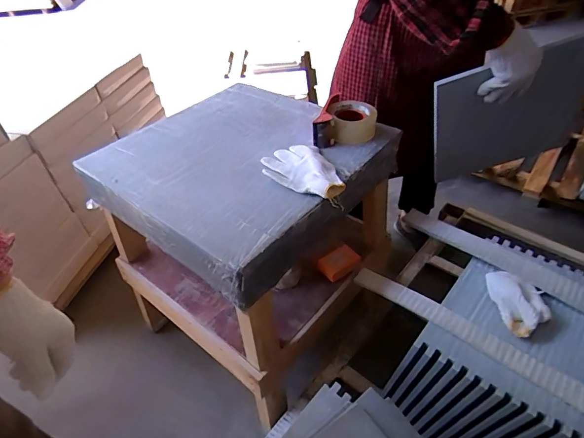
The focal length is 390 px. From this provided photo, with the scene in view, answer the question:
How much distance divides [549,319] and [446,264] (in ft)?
1.72

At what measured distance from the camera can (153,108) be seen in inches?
64.48

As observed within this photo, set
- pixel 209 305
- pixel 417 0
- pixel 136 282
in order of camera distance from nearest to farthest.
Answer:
1. pixel 417 0
2. pixel 209 305
3. pixel 136 282

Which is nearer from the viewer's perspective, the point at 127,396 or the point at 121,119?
the point at 127,396

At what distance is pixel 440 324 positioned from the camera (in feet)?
2.15

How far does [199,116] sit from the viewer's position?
3.150 ft

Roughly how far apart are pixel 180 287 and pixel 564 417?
2.473 ft

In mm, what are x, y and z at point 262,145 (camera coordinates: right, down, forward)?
(-63, -157, 836)

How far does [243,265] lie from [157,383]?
0.69m

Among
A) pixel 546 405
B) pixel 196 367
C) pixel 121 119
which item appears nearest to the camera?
pixel 546 405

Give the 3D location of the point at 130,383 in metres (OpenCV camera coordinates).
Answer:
(-0.440, 0.449, 1.065)

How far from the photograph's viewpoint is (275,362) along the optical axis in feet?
2.65

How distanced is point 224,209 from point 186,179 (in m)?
0.13

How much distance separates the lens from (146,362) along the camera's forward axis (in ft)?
3.65

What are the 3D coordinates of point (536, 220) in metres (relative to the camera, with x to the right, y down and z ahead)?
(1.029, 0.005, 1.640)

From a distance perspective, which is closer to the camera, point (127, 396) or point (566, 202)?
point (127, 396)

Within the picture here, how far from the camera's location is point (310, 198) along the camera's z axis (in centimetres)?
68.7

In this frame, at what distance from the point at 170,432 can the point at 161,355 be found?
21.9 centimetres

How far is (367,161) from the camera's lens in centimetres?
77.8

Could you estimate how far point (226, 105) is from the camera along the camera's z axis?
0.98 m

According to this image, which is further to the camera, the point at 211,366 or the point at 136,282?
the point at 211,366

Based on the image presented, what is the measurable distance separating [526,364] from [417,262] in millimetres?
629

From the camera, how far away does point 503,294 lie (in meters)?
0.66
